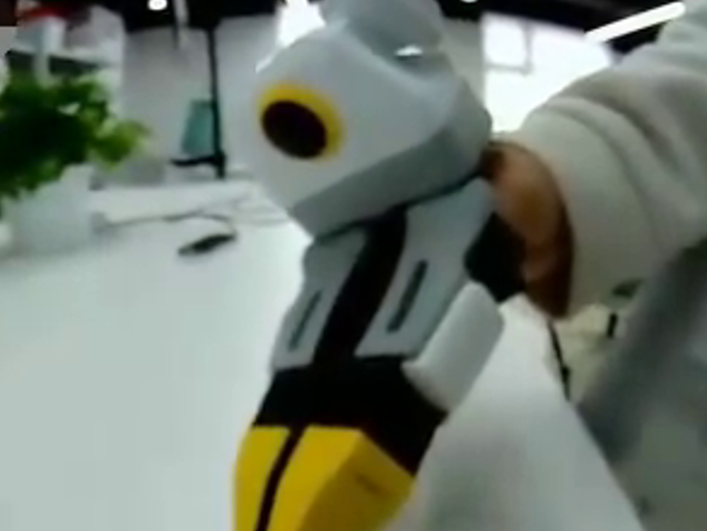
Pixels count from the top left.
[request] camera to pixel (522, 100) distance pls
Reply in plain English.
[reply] The camera is separated from pixel (522, 100) by 494.7 centimeters.
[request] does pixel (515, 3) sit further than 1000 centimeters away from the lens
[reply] No
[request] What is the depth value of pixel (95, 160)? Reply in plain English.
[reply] The z-distance from the camera to pixel (95, 160) is 70.7 centimeters.
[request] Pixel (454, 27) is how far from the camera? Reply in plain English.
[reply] The depth of pixel (454, 27) is 485.9 centimeters.
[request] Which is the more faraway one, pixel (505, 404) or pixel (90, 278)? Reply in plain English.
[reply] As for pixel (505, 404) and pixel (90, 278), the farther away is pixel (90, 278).
